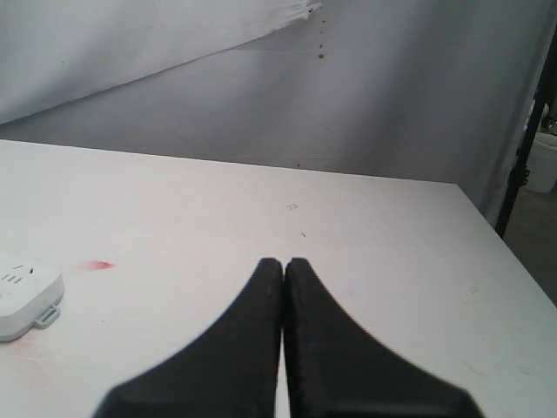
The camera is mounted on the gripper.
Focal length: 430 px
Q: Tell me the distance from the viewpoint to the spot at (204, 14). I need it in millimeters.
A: 783 mm
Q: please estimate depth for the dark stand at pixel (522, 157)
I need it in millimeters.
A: 897 mm
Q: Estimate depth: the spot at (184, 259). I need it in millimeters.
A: 448 mm
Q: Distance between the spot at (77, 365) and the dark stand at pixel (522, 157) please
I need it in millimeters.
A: 895 mm
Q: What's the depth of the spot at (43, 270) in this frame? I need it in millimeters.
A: 375 mm
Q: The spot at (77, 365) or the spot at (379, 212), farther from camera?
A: The spot at (379, 212)
